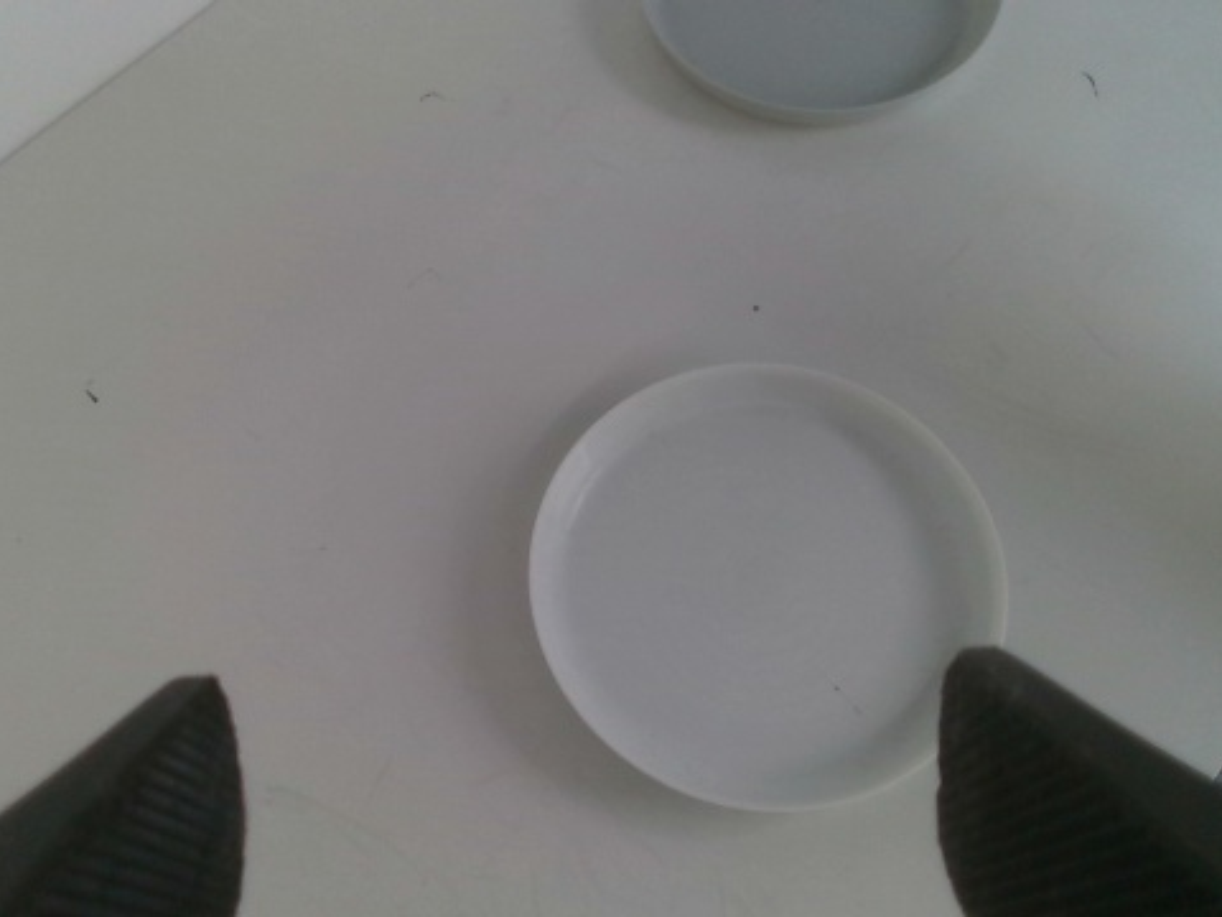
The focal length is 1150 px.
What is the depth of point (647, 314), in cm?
54.2
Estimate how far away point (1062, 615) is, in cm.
46.3
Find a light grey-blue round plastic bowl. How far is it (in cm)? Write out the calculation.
Pixel: (823, 54)
Endpoints: (673, 63), (963, 63)
Span in the image = 963 - 673 = 290 px
True span ≈ 14.8 cm
Depth = focal length × true span / span in the image = 1150 × 14.8 / 290 = 58.7 cm
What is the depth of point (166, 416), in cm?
53.4
